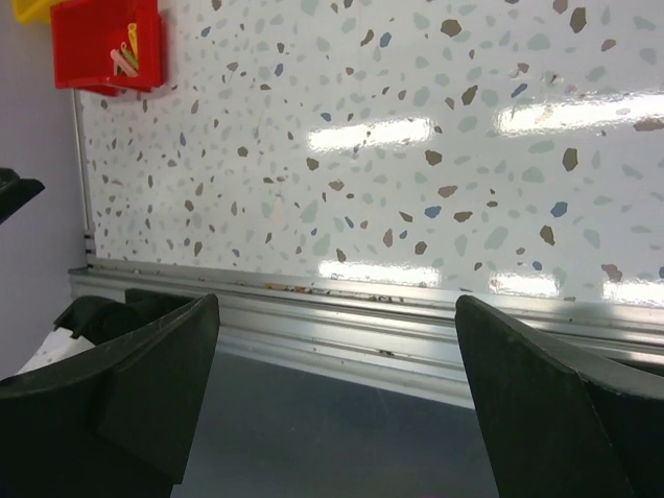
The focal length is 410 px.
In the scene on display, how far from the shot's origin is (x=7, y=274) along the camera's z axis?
0.739 metres

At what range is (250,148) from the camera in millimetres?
560

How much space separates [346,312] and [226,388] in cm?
25.8

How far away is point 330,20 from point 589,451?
508 mm

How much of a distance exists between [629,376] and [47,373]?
0.111 metres

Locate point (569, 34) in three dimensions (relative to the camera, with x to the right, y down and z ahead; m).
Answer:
(0.210, -0.190, 0.358)

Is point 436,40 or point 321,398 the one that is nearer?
point 436,40

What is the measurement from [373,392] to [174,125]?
48.4 centimetres

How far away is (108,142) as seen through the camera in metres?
0.727

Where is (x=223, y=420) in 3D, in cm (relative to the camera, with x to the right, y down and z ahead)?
(-17.0, 27.0, 64.4)

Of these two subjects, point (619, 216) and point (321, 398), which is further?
point (321, 398)

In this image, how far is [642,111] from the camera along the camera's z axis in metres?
0.337

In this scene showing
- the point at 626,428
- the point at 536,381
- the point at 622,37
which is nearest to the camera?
the point at 626,428

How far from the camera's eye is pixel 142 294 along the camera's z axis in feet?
2.320

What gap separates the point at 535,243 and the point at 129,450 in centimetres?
39.1

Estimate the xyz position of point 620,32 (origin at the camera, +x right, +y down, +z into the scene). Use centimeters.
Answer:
(24.3, -18.2, 34.0)

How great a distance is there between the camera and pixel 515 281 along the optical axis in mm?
405

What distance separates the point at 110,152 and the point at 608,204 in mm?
746

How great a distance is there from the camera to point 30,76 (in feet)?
2.475

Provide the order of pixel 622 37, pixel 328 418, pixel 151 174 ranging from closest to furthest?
pixel 622 37 → pixel 328 418 → pixel 151 174

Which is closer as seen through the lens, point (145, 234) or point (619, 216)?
point (619, 216)

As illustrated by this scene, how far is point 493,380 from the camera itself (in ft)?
0.366

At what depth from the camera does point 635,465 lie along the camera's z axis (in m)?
0.060
